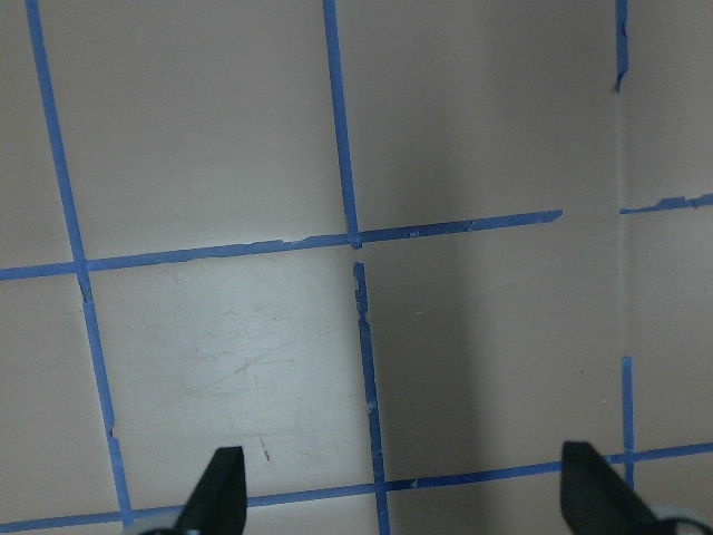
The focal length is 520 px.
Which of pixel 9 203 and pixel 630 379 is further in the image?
pixel 630 379

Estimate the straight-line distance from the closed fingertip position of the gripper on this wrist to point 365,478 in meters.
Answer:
0.36

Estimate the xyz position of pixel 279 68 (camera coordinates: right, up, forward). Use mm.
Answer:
(-67, 168, 431)

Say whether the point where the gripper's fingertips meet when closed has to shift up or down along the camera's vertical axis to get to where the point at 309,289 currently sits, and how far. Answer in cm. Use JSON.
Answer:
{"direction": "up", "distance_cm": 4.0}

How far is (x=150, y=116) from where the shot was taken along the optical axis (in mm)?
434

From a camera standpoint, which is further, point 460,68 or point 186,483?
point 186,483

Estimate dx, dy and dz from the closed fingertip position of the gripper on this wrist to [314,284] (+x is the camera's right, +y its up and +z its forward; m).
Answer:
(-0.052, 0.044, 0.300)

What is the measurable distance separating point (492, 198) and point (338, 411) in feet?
0.79

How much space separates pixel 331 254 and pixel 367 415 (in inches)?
6.07

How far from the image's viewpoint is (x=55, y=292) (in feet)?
1.49

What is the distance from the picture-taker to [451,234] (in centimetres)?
45.8

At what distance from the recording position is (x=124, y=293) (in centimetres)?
45.6

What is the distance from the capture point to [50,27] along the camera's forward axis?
1.378 ft

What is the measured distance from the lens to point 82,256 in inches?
17.71

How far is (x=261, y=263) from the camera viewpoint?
45.6cm

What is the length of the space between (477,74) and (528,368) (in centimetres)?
26.7

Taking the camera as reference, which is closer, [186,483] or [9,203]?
[9,203]

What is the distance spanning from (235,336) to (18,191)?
221mm

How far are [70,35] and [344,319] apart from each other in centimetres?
32.9

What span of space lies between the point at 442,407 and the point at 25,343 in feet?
1.25

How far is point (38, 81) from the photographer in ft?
1.40

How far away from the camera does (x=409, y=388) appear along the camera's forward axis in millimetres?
479

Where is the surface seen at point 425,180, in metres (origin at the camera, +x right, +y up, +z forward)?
(0.057, 0.078, 0.450)

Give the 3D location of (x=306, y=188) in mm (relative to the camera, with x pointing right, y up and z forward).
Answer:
(-46, 70, 448)

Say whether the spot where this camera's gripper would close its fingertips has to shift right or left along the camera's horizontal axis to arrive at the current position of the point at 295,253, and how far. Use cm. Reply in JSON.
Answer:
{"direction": "left", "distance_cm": 6.9}
